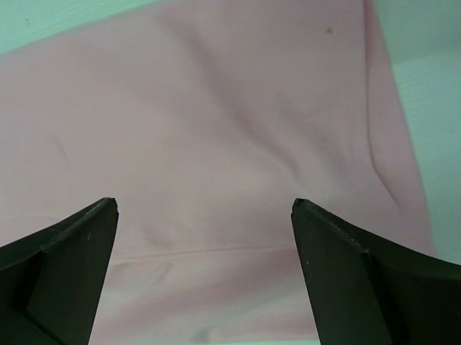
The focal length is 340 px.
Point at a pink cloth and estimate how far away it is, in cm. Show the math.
Location: (218, 104)
Edges: (121, 17), (208, 342)
Span in the image = sqrt((208 - 121)^2 + (342 - 17)^2) = 336 px
True span ≈ 24.7 cm
Distance from the camera = focal length * true span / span in the image = 340 * 24.7 / 336 = 25.0 cm
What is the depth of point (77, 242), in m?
0.10
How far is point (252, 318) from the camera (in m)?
0.24
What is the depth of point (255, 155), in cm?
23.0
